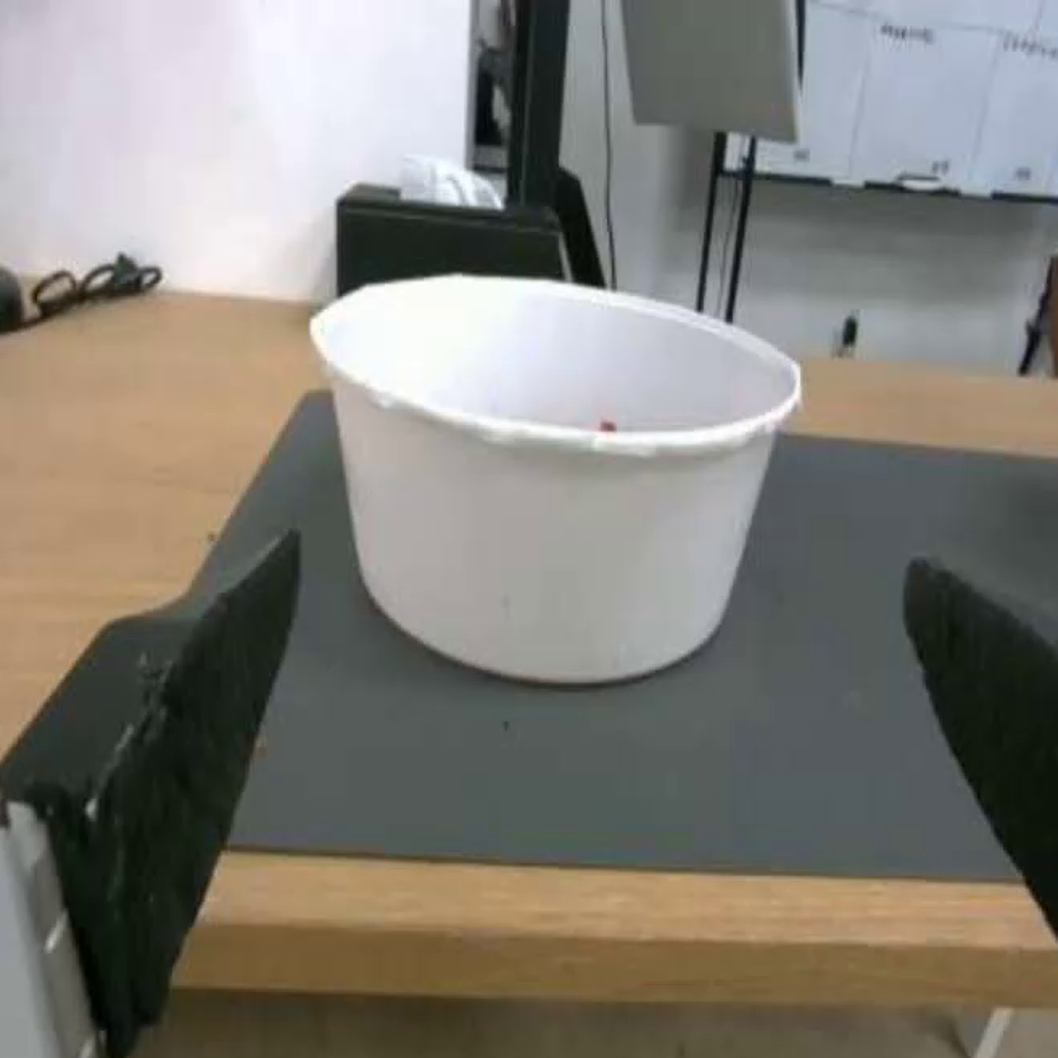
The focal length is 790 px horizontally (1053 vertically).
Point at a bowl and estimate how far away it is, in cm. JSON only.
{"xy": [556, 482], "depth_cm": 29.8}
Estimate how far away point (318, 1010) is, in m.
1.13
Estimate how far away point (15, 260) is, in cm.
78.8
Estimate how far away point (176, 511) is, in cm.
44.5
